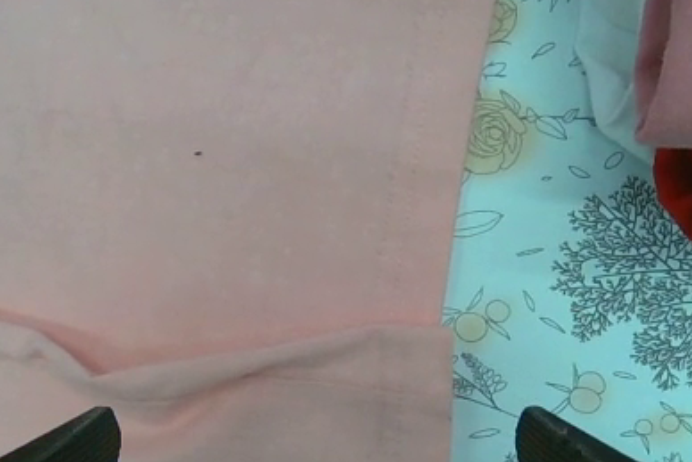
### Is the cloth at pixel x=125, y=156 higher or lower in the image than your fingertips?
In the image, the cloth at pixel x=125, y=156 appears higher than the fingertips.

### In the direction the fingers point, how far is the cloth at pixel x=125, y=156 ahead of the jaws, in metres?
The cloth at pixel x=125, y=156: 0.134 metres.

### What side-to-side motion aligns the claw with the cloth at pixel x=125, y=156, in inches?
Estimate: 2.8 inches to the left.

